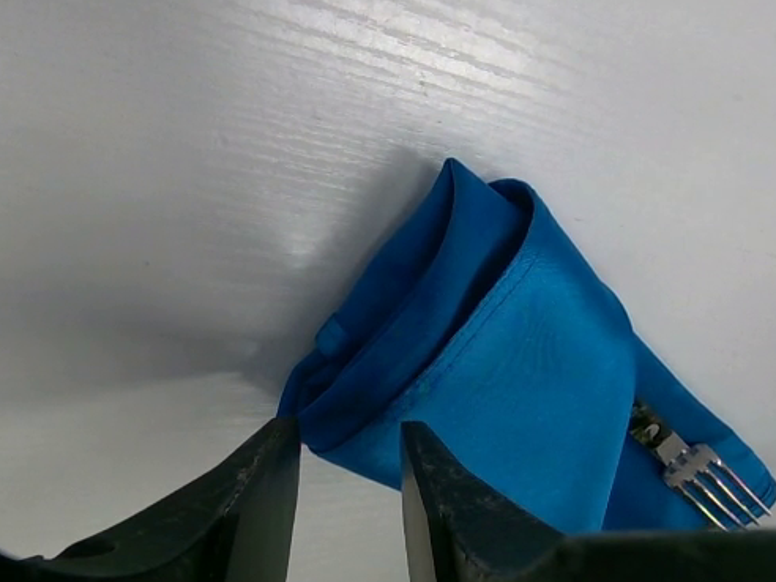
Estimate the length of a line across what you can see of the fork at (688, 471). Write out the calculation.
Real size ~ 2.3 cm
Endpoints: (673, 487), (712, 448)
Size in pixels = sqrt((712 - 673)**2 + (487 - 448)**2) = 55 px
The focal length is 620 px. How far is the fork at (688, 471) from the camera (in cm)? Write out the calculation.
Depth = focal length * real size / size in pixels = 620 * 2.3 / 55 = 25.9 cm
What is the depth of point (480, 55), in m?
0.148
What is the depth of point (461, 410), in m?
0.168
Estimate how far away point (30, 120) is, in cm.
11.8
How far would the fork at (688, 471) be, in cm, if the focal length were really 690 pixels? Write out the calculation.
Depth = focal length * real size / size in pixels = 690 * 2.3 / 55 = 28.9 cm
